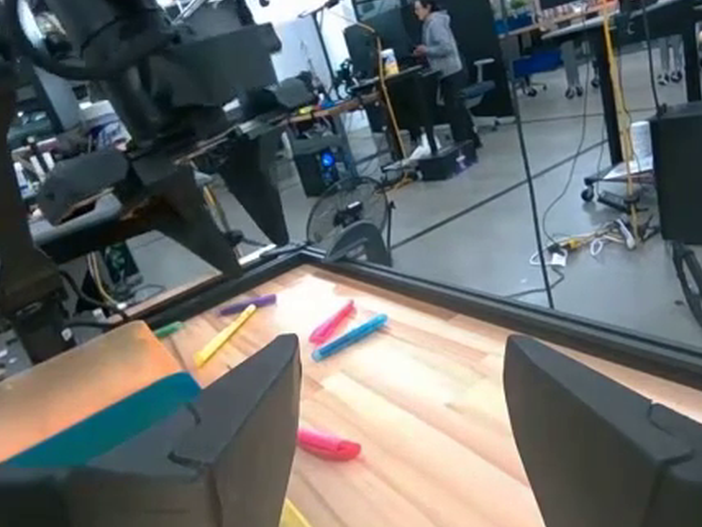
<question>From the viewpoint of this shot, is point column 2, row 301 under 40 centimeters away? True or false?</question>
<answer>False</answer>
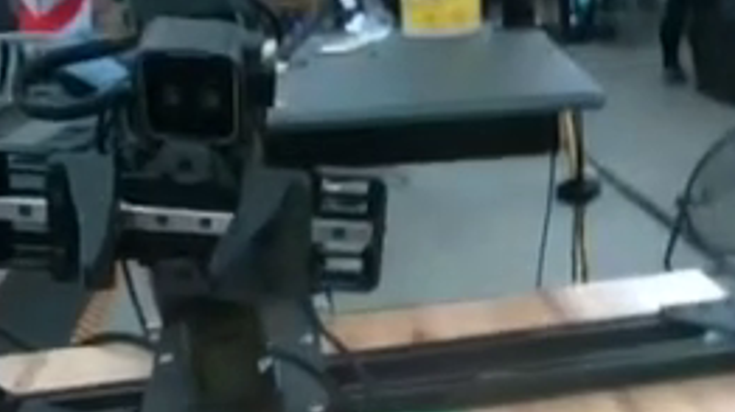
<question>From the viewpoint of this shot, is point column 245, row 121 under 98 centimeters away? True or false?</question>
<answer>True</answer>
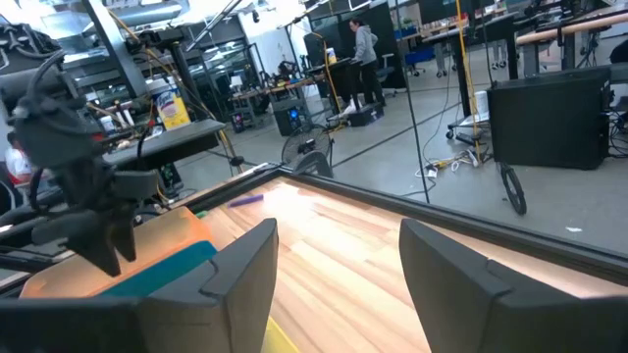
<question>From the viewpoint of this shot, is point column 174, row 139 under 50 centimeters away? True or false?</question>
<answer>False</answer>
